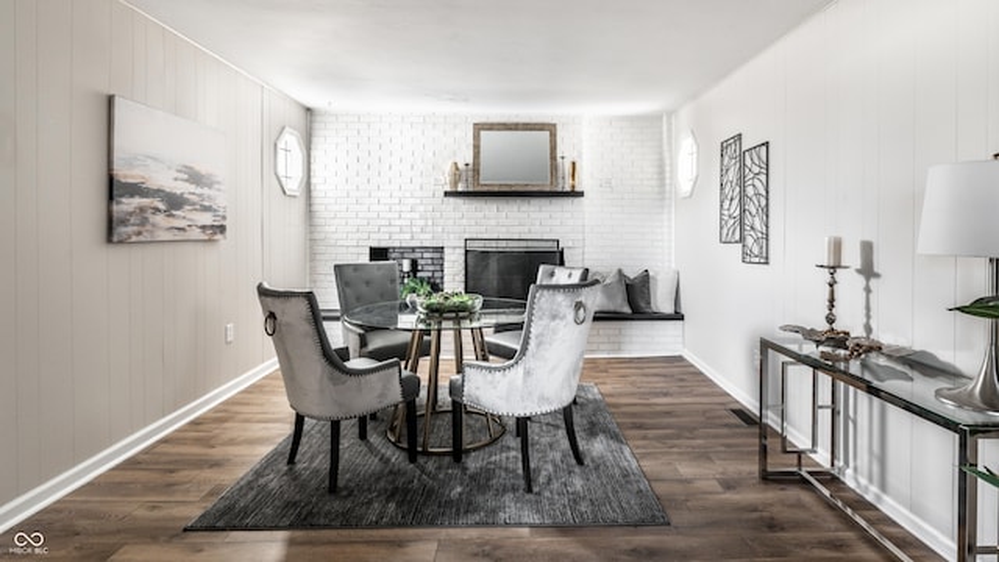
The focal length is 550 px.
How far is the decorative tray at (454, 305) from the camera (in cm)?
298.6
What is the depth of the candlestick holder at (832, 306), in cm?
244.7
